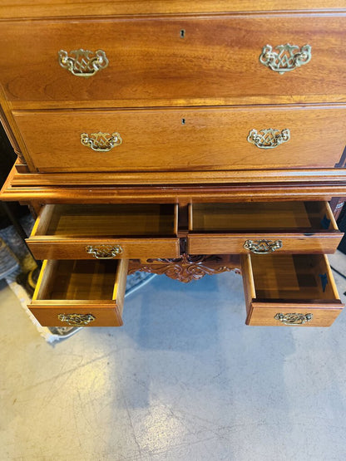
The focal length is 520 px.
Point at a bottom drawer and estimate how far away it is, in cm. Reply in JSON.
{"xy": [289, 290], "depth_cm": 154.0}
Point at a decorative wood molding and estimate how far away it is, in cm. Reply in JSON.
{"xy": [189, 266], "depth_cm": 163.7}
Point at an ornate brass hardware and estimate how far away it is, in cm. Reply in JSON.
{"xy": [284, 57], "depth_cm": 118.0}
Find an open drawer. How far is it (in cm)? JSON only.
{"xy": [263, 228], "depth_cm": 149.3}
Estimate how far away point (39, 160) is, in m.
1.372
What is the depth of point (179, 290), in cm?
182.0
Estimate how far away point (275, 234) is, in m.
1.383
